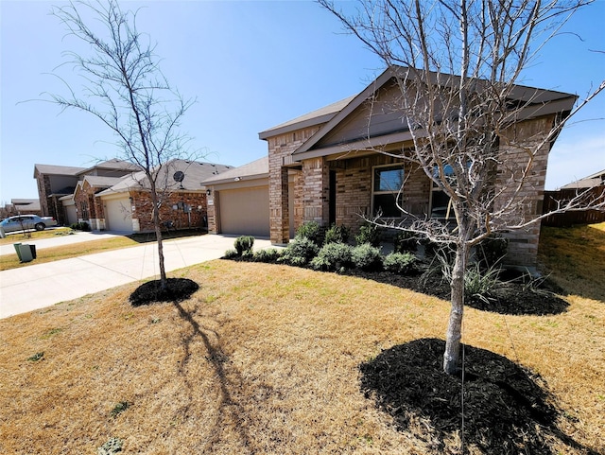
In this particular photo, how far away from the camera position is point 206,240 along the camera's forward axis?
12453 mm

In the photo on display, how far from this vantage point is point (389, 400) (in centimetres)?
217

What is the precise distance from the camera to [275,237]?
9875 mm

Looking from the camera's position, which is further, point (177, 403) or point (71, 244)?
point (71, 244)

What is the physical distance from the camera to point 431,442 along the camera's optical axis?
1782 mm

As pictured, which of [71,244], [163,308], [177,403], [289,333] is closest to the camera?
[177,403]

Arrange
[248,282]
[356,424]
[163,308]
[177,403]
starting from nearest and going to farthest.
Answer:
[356,424] → [177,403] → [163,308] → [248,282]

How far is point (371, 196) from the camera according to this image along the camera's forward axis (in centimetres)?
921

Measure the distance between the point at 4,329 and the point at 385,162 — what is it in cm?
971

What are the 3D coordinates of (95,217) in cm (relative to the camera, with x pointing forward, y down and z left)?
(2022, -85, 1695)

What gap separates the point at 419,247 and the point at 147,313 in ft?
21.6

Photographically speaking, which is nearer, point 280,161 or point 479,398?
point 479,398

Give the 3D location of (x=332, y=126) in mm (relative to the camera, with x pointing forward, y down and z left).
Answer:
(7098, -2900, -854)

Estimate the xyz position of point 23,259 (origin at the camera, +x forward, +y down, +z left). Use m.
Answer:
(8.98, 1.17, 10.14)

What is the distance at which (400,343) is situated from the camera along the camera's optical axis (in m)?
2.98

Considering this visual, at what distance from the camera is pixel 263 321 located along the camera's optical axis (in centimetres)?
374

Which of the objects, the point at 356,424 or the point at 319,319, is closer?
the point at 356,424

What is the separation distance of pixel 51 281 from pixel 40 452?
6.31m

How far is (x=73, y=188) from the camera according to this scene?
101ft

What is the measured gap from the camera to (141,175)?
17.2m

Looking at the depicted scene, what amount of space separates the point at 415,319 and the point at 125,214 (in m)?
19.9

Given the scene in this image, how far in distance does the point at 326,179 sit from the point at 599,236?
1043 centimetres

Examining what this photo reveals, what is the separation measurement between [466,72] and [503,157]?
10.4 ft
